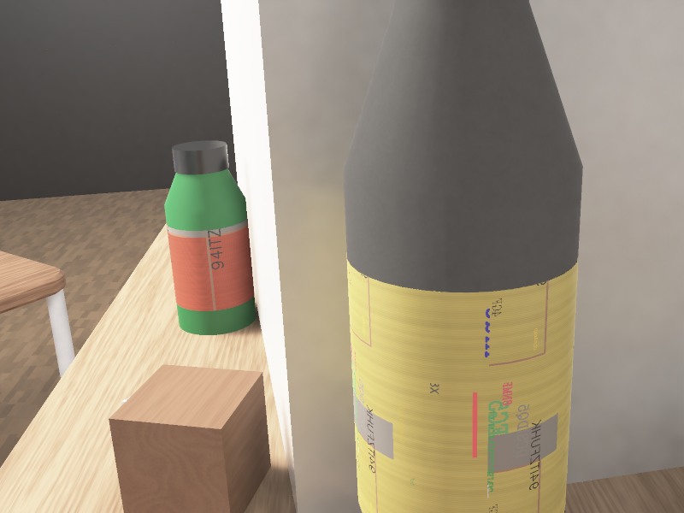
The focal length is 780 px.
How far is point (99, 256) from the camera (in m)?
2.849
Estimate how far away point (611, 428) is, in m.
0.293
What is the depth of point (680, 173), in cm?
26.5
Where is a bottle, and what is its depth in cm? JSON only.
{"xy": [209, 242], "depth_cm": 42.7}
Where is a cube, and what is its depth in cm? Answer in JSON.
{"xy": [191, 441], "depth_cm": 27.0}
